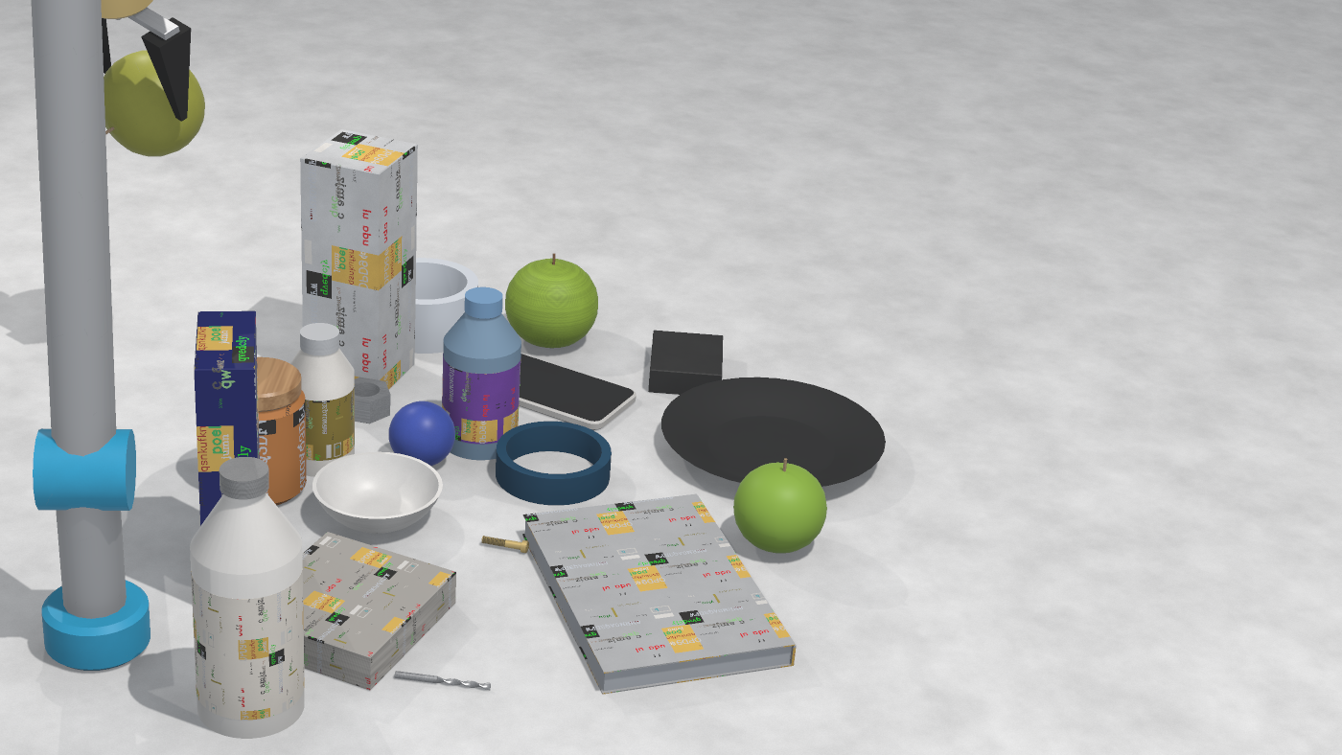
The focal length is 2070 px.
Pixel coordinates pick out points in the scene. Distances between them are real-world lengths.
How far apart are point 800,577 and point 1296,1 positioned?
69.21 inches

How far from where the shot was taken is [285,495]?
62.20 inches

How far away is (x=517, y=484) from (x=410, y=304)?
0.232m

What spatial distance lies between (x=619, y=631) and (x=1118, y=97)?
1.355 meters

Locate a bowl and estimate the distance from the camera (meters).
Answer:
(377, 491), 1.604 meters

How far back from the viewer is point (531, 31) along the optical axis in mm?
2609

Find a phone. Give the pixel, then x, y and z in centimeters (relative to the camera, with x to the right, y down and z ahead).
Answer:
[570, 394], at (-8.5, 1.4, 175.9)

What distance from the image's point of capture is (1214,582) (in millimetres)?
1584

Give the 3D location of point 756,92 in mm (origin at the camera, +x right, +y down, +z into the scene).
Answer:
(102, -340, 2469)

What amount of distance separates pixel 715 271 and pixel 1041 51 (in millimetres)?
857

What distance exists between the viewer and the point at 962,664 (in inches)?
57.70

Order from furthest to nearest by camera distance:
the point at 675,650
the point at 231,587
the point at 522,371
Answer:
1. the point at 522,371
2. the point at 675,650
3. the point at 231,587

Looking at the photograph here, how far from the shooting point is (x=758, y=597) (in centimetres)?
148.9

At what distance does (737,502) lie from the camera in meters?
1.561

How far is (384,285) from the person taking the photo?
67.07 inches

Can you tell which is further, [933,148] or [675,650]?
[933,148]

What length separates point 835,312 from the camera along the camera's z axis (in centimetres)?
195.4

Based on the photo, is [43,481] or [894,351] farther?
[894,351]

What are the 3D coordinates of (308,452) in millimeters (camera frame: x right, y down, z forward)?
(-283, 59, 1617)
